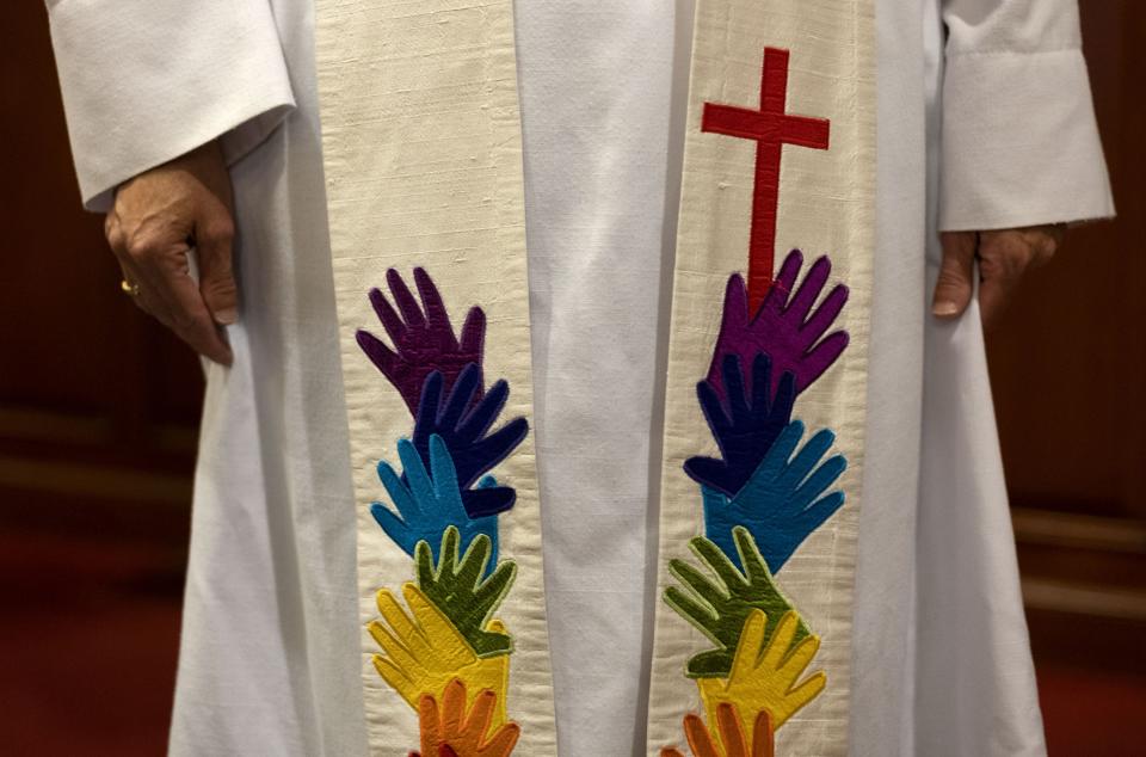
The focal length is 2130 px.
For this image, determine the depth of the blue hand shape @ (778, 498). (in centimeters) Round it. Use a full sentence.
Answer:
The distance from the camera to the blue hand shape @ (778, 498) is 138 centimeters.
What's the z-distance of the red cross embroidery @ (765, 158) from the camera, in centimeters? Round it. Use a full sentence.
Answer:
The red cross embroidery @ (765, 158) sits 137 centimeters from the camera.
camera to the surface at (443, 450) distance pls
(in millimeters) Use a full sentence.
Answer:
Relative to the camera, the surface at (443, 450) sits at a depth of 1352 millimeters.
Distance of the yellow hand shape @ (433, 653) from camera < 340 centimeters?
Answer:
Yes.
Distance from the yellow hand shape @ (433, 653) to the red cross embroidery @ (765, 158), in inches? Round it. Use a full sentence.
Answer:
The segment joining the red cross embroidery @ (765, 158) and the yellow hand shape @ (433, 653) has a length of 15 inches.
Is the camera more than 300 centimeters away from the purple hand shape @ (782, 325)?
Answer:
No.
